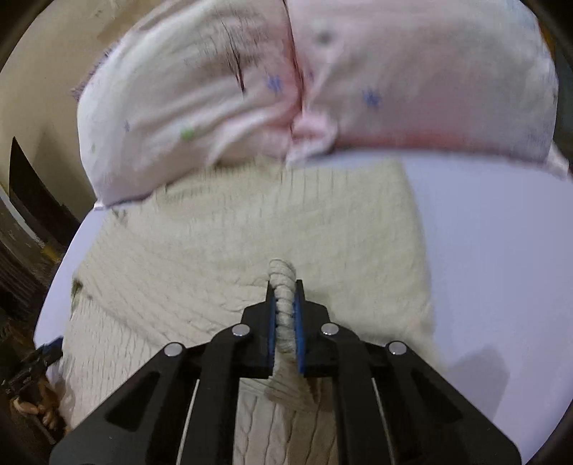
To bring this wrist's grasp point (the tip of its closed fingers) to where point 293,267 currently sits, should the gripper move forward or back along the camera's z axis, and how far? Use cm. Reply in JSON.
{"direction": "forward", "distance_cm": 5.5}

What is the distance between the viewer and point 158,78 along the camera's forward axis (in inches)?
7.67

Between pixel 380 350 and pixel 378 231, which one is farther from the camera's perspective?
pixel 378 231

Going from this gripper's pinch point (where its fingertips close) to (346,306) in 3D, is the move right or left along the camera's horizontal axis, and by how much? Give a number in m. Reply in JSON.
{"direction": "right", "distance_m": 0.043}

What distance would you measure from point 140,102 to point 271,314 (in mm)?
315

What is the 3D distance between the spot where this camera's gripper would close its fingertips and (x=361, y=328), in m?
0.06

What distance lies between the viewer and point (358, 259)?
175mm

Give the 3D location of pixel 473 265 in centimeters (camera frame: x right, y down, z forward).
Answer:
(15.5, 2.5, 13.1)

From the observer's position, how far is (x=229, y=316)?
0.556 feet

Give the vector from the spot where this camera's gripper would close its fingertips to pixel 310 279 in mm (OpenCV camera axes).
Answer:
(19, -1, 43)

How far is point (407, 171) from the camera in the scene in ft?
0.69

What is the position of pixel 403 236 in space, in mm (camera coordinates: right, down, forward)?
(104, 1, 174)

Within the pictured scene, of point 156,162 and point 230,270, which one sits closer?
point 230,270

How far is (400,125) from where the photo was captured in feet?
0.66

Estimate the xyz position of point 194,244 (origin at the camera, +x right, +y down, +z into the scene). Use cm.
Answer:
(-10.5, 1.0, 23.8)

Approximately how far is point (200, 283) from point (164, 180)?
0.652 feet

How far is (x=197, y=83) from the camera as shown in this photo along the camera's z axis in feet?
0.68

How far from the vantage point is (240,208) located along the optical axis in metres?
0.25

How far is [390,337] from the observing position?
4.88 inches

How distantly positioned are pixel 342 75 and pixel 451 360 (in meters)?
0.27

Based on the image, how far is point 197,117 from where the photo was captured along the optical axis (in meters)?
0.24

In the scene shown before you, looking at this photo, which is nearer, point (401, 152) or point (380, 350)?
point (380, 350)

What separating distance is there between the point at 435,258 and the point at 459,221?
5.3 cm

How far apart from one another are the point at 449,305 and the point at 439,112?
0.20m

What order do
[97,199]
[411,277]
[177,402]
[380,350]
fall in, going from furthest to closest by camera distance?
[97,199], [411,277], [380,350], [177,402]

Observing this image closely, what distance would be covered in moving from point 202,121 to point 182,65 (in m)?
0.08

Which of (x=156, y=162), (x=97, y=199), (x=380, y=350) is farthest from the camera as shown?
(x=97, y=199)
